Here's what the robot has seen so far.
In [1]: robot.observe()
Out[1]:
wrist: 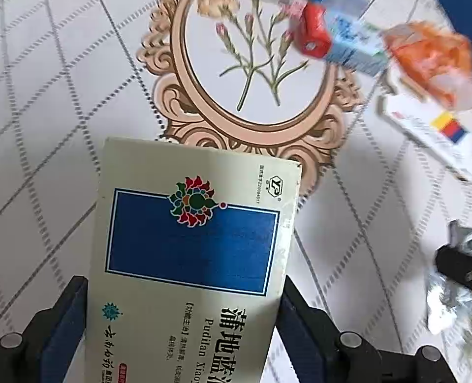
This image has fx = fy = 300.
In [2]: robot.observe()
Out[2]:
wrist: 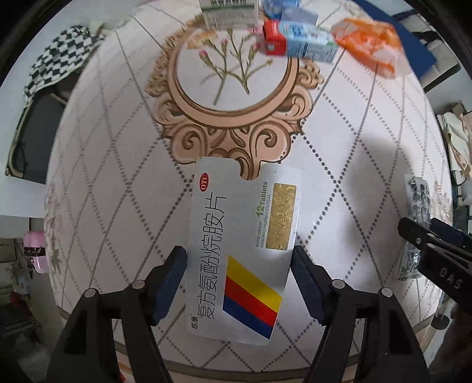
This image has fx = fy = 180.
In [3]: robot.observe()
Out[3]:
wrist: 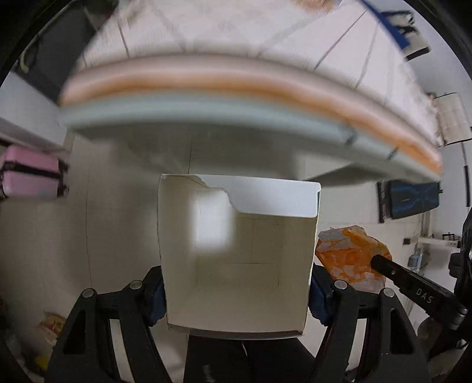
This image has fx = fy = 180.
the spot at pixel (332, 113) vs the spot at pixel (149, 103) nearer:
spot at pixel (149, 103)
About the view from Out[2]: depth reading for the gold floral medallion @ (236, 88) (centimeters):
18
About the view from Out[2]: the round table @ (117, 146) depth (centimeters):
18
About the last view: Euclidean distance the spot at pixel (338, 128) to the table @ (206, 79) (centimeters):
15
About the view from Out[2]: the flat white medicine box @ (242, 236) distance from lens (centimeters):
10
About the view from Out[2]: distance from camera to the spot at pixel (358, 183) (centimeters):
16
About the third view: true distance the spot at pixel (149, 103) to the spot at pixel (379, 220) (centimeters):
145
